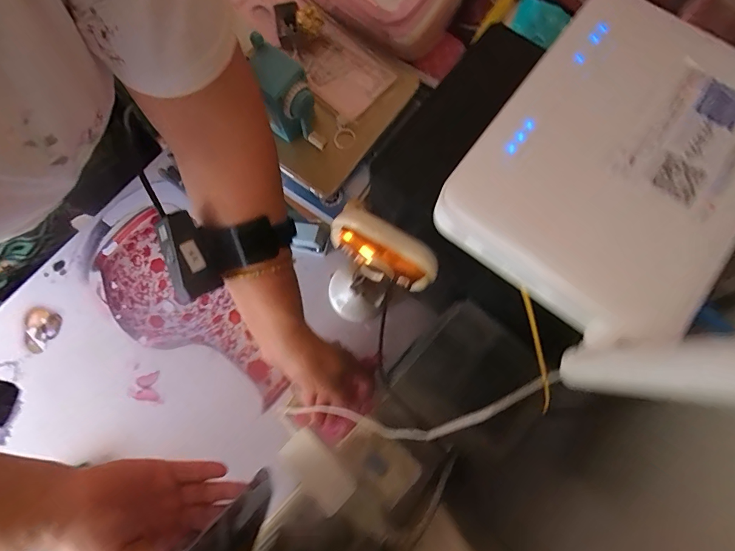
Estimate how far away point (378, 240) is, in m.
0.245
